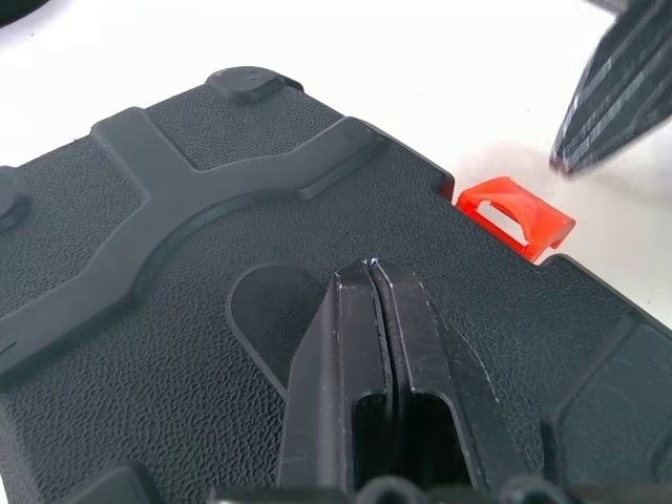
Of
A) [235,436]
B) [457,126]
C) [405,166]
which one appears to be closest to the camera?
[235,436]

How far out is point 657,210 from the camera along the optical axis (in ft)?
0.627

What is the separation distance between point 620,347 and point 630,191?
134 millimetres

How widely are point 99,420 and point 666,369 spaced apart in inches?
5.04

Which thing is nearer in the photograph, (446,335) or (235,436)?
(446,335)

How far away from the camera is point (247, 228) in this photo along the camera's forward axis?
0.404 feet

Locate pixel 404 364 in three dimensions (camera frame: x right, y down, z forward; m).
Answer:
(0.010, 0.016, 0.061)

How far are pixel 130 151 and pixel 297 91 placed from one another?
6.9 cm

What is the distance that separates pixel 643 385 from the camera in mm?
92

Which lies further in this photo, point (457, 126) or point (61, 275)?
point (457, 126)

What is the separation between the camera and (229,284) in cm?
11.0

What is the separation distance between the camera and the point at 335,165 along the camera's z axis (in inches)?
5.39

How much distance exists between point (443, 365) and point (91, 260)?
3.89 inches

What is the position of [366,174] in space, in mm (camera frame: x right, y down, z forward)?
(10, -26, 139)

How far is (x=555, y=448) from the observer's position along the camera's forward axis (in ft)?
0.279

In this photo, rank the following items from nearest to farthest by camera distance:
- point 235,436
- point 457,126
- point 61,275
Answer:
point 235,436, point 61,275, point 457,126

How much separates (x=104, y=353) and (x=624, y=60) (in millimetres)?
162

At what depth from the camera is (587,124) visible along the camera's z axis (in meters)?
0.124

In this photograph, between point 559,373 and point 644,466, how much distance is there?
23 millimetres

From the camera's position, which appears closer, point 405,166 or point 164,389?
point 164,389

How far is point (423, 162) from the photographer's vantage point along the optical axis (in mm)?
143

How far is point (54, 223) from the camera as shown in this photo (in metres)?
0.129

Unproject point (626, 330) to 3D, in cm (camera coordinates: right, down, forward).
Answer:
(7.2, 1.9, 10.1)
